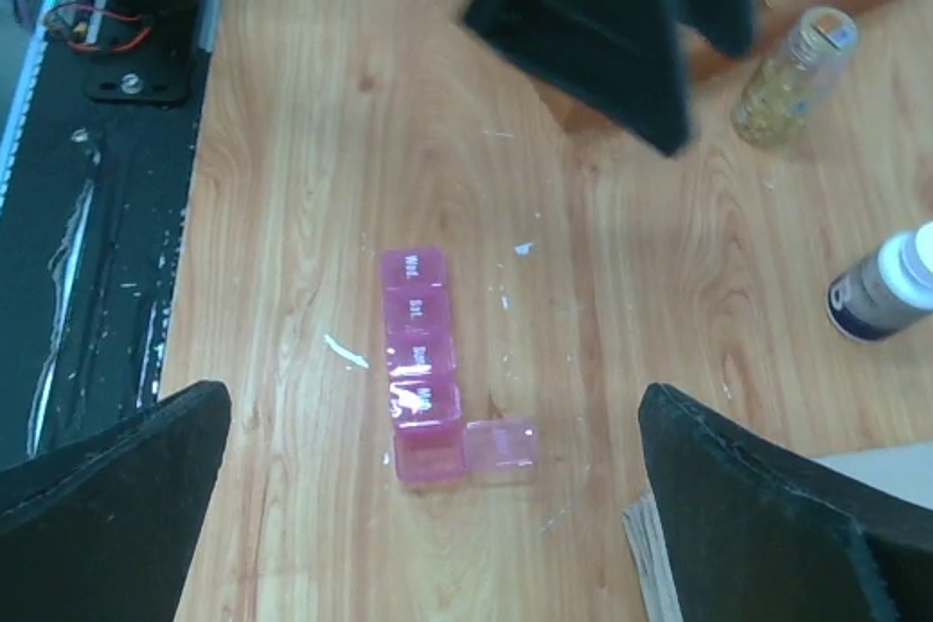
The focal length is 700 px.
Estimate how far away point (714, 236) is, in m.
0.487
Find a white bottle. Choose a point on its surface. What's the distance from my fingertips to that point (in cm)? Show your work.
Where the fingertips would meet: at (431, 402), depth ~ 14.9 cm
White bottle: at (917, 274), depth ~ 39.6 cm
Forward = object depth - fingertip depth = 39.6 - 14.9 = 24.7 cm
Right of the fingertips ~ 26.7 cm
Down from the fingertips ~ -4.0 cm
Total distance = sqrt(forward**2 + right**2 + down**2) = sqrt(24.7**2 + 26.7**2 + (-4.0)**2) = 36.6 cm
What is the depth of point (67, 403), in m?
0.409
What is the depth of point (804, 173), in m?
0.512
